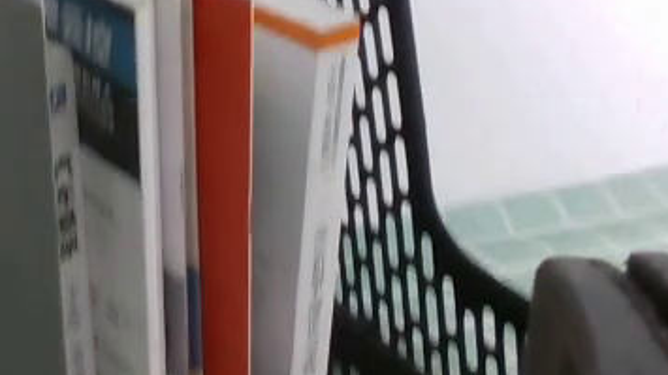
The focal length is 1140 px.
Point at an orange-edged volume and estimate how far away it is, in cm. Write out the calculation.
Pixel: (222, 29)
Edge pixels: (197, 235), (248, 233)
Span in pixels = √((248 - 197)² + (235 - 233)²) = 51 px
Actual span ≈ 1.5 cm
Depth = focal length × actual span / span in pixels = 1140 × 1.5 / 51 = 33.5 cm
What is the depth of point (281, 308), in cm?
38.9
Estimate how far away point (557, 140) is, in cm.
85.1
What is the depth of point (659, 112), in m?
0.89
